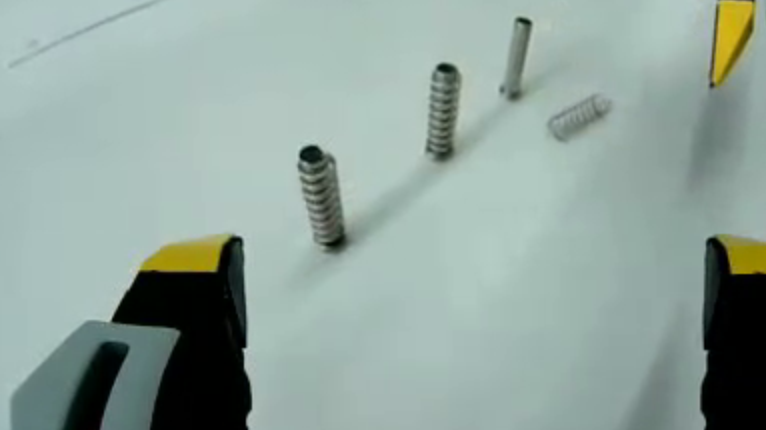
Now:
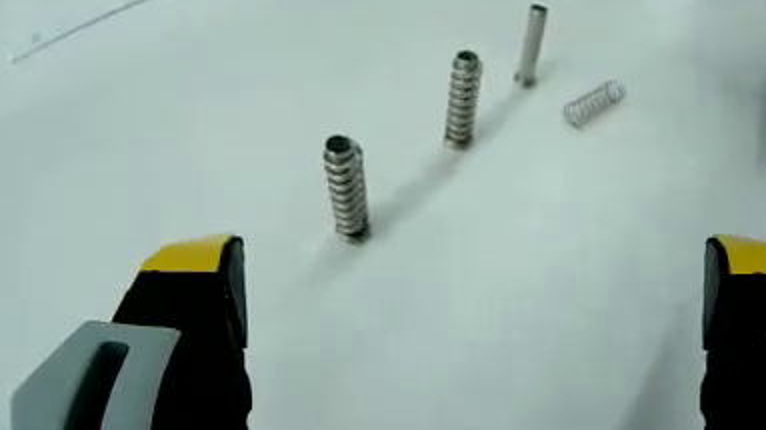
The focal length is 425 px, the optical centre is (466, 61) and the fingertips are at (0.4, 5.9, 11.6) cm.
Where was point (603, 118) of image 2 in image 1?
[589, 131]
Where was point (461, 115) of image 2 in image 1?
[441, 127]
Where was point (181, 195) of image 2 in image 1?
[168, 199]
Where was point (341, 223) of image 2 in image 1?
[317, 232]
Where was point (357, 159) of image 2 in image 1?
[330, 169]
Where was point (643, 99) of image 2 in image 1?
[629, 112]
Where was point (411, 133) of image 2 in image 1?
[396, 141]
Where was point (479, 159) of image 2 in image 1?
[460, 170]
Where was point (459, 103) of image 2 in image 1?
[438, 115]
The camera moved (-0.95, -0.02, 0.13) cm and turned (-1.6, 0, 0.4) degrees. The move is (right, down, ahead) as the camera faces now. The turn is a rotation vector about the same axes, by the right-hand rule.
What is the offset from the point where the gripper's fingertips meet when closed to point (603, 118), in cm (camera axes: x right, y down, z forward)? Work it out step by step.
In image 1: (589, 131)
Lens distortion: too large to triangulate
Estimated depth ≈ 26.9 cm
Right of the camera ≈ 9.1 cm
Down from the camera ≈ 3.8 cm
From the fingertips = (right, down, depth) - fingertips = (9.1, 3.8, 26.9) - (0.4, 5.9, 11.6) = (8.7, -2.1, 15.3) cm
Between the fingers? no
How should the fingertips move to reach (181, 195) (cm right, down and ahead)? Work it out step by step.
In image 1: (168, 199)
Lens distortion: too large to triangulate
Estimated depth ≈ 17.7 cm
Right of the camera ≈ -14.9 cm
Down from the camera ≈ 7.0 cm
From the fingertips = (right, down, depth) - fingertips = (-14.9, 7.0, 17.7) - (0.4, 5.9, 11.6) = (-15.3, 1.1, 6.1) cm
Between the fingers? no
